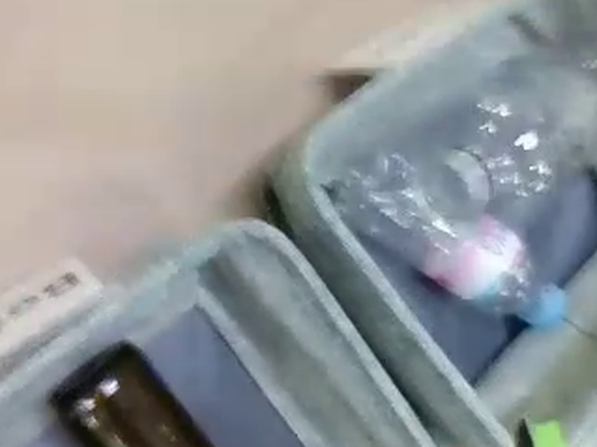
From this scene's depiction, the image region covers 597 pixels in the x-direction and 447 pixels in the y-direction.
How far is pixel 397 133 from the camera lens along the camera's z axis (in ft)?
1.46

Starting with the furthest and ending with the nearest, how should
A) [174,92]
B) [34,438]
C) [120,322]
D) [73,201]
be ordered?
[174,92]
[73,201]
[34,438]
[120,322]

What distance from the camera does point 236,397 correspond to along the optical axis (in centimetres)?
38.3

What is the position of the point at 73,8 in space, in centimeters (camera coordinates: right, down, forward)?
(-13.6, -13.3, 38.5)

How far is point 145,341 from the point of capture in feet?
1.20

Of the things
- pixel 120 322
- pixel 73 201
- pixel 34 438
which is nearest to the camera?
pixel 120 322

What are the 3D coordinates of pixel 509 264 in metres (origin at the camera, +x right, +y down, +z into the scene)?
(0.133, 0.025, 0.412)

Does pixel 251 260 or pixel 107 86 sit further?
pixel 107 86

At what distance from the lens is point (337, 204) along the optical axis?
42.0 centimetres

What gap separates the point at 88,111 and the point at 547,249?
0.34 metres

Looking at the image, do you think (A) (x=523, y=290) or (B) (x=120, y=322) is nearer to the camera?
(B) (x=120, y=322)

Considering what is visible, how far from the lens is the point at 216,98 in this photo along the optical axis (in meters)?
0.41

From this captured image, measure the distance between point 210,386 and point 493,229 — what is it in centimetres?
19.9

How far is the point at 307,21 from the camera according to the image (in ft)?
1.47

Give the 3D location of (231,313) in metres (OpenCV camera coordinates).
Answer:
(-0.038, 0.051, 0.382)

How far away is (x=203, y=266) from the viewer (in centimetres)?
37.5

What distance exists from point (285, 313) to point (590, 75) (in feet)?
1.05

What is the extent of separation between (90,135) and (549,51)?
1.150 feet

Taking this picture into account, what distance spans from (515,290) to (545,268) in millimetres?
81

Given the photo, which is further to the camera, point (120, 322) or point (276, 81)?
point (276, 81)

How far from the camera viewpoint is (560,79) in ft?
1.66

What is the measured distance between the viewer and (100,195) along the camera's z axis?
374 mm

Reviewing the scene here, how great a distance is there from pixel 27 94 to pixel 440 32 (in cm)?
25.4
